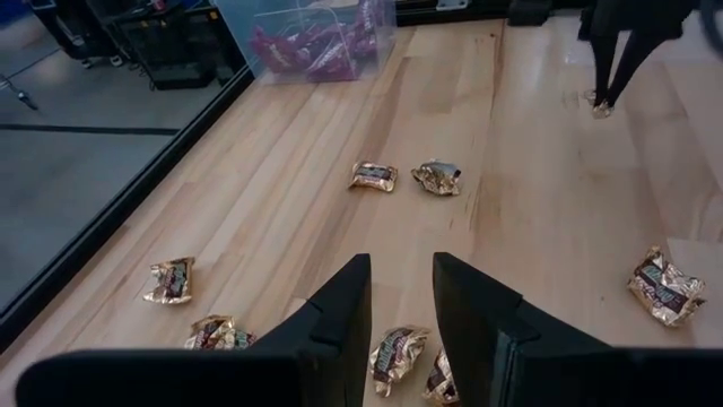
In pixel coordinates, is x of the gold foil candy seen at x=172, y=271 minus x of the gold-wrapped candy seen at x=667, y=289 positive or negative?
Negative.
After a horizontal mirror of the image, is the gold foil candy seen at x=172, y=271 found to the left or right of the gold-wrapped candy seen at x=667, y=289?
Right.
